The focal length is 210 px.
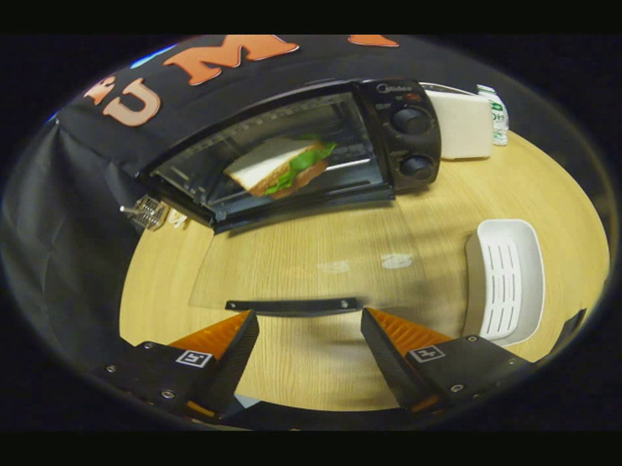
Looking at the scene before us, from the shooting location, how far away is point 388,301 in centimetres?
19.9

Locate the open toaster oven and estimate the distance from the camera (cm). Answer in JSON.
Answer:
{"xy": [301, 153], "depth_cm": 22.9}

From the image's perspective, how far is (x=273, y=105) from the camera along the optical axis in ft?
0.519

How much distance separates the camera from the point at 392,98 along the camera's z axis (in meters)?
0.130

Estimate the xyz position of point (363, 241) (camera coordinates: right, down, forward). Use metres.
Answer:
(0.063, 0.011, 0.251)

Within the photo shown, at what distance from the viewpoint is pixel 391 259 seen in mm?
224

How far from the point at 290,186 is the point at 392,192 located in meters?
0.121

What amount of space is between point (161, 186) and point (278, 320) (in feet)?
0.872

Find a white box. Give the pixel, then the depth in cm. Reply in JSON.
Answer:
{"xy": [459, 123], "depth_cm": 19.9}

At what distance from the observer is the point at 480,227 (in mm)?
153

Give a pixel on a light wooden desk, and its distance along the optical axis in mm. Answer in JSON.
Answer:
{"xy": [308, 369], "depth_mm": 187}

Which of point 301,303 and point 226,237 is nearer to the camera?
point 301,303

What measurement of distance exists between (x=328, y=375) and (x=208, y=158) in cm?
40.7

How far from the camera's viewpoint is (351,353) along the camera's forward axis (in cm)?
18.1

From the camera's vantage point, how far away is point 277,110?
0.165m

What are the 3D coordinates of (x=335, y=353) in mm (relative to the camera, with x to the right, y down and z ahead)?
(27, 144, 187)

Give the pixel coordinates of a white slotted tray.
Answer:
[505, 281]

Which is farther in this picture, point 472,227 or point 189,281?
point 189,281

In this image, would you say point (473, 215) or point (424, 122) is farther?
point (473, 215)

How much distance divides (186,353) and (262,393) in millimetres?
204

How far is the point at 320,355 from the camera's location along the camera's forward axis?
0.191m
